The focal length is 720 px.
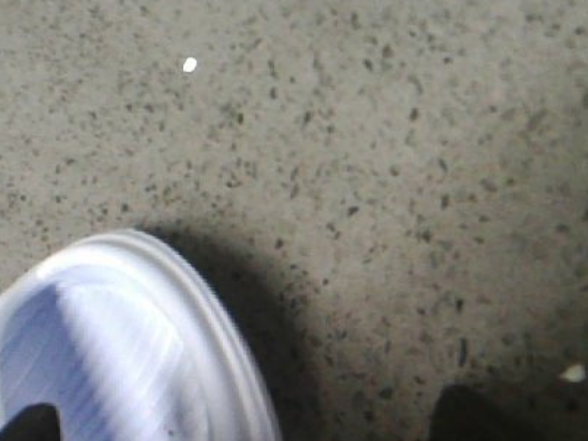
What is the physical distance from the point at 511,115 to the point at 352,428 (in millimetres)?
67

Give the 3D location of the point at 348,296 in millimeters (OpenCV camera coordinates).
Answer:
(11, 16, 149)

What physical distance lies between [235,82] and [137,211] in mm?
45

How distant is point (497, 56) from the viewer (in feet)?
0.458

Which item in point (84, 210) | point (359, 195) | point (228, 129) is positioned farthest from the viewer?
point (84, 210)

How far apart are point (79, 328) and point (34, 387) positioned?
0.019m

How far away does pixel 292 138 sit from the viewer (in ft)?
0.545

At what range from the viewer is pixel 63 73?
0.227 meters

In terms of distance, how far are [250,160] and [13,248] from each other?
0.100 meters

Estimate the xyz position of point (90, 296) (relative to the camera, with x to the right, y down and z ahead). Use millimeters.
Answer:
(-50, 19, 173)

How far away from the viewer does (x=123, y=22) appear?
0.213m

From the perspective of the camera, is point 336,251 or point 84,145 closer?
point 336,251

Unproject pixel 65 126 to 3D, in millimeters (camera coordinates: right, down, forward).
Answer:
(-71, -29, 222)

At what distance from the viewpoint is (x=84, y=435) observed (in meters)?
0.161

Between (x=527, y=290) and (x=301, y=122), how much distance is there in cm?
6.4

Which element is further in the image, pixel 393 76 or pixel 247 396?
pixel 393 76

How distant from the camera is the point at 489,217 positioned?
13.4 cm

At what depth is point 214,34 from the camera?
188 millimetres

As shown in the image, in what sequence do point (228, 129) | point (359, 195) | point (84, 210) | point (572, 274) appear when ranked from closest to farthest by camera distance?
point (572, 274) → point (359, 195) → point (228, 129) → point (84, 210)

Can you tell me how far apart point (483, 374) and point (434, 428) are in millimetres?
20

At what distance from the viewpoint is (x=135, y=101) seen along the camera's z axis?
203 millimetres

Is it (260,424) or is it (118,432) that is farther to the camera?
(118,432)

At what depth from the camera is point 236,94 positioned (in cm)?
18.0
